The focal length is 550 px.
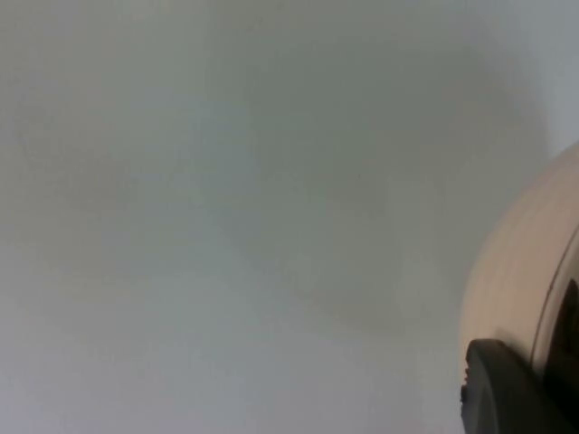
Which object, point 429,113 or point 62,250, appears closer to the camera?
point 62,250

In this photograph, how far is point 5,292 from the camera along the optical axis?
0.187 m

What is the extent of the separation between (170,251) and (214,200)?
2.5cm

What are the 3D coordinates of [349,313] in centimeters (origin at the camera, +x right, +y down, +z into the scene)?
(2.3, 3.5, 22.5)

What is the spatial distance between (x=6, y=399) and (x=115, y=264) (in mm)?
58

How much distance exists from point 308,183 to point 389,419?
0.352 feet

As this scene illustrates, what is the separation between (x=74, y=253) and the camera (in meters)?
0.192

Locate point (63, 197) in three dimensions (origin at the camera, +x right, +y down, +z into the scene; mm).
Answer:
(-77, -10, 189)

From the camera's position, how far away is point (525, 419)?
8.5cm

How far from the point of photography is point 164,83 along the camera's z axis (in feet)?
0.635

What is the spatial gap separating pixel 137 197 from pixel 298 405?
0.341 feet

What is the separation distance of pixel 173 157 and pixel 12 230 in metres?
0.058

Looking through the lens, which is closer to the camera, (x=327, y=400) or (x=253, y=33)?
(x=253, y=33)

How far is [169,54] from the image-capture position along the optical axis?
0.193 m

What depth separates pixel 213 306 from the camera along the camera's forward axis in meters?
0.209

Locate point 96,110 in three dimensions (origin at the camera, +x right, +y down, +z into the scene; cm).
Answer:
(-6.6, -3.9, 18.8)

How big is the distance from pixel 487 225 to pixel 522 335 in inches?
5.47

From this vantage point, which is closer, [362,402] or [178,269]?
[178,269]

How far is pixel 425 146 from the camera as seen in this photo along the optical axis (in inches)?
8.88

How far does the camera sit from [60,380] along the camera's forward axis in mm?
196

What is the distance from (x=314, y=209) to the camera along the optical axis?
21.5 centimetres
